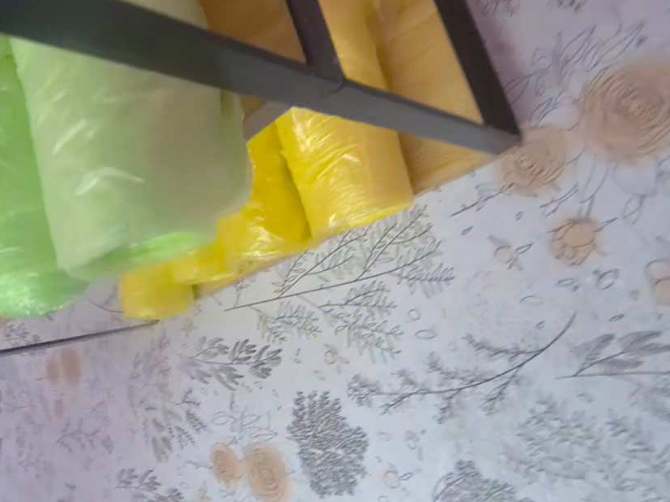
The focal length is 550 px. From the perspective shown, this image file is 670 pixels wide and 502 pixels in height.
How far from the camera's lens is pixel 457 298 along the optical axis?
30.7 centimetres

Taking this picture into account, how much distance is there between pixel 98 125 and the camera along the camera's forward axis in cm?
11.0

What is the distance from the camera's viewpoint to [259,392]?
0.383 m

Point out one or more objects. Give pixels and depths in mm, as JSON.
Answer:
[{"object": "green rolls", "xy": [60, 73], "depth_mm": 113}]

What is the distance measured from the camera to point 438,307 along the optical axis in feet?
1.026

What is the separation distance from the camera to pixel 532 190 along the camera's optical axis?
28.5cm

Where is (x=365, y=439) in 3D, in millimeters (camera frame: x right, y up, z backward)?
(15, -106, -339)

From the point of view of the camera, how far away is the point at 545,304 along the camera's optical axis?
0.285m

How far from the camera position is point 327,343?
350mm

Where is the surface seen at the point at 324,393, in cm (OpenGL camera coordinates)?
(-1.0, -8.4, -35.4)

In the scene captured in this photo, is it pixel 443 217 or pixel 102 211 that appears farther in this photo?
pixel 443 217

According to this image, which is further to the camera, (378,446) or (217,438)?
(217,438)

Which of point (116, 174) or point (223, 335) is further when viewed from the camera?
point (223, 335)

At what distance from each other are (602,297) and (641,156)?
5.8cm

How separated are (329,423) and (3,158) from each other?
0.260 meters

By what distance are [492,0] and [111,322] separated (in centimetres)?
38.0

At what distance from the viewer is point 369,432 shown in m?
0.337

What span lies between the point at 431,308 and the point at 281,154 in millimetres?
113
